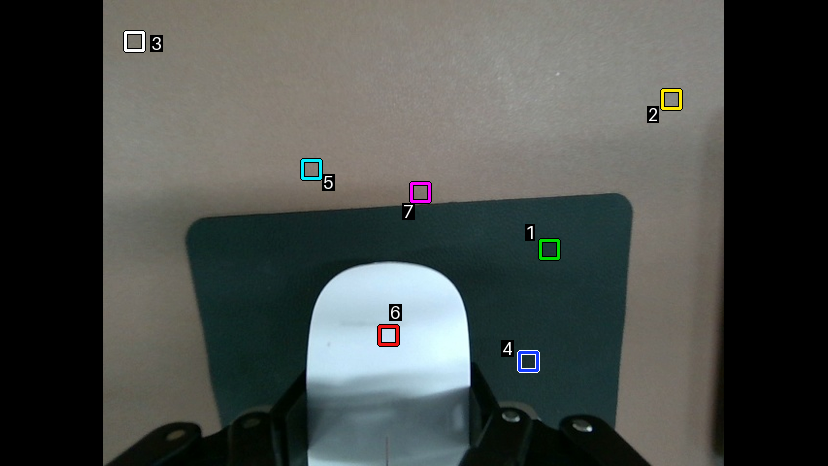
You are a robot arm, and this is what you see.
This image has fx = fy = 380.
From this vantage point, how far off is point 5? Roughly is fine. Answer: 16 cm
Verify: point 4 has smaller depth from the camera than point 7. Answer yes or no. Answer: No
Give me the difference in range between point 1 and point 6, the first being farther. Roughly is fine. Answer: 5 cm
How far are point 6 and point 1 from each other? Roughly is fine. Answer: 9 cm
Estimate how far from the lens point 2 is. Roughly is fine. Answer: 17 cm
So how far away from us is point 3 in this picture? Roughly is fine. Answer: 14 cm
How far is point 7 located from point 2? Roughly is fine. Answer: 12 cm
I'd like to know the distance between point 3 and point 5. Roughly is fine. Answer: 8 cm
